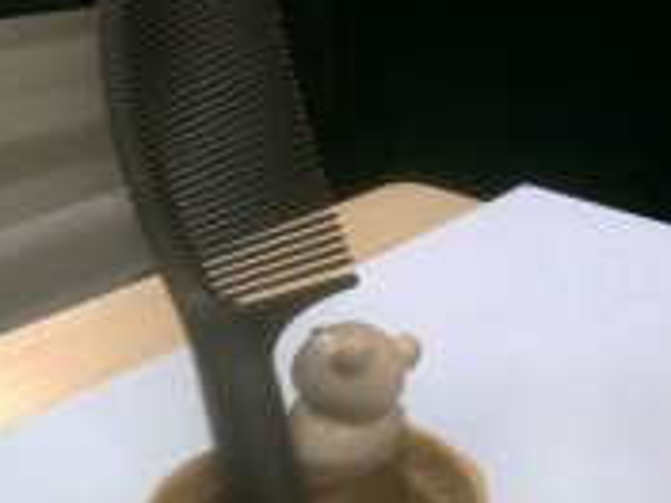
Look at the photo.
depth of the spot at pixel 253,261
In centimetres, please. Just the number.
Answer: 18.9
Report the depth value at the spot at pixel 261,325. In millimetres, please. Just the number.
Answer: 187
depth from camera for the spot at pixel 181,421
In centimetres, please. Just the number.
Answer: 32.3
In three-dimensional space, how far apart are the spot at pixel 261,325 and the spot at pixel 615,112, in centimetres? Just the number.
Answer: 80.1
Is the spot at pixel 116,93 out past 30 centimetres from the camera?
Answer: Nope
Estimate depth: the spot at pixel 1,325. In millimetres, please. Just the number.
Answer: 1679
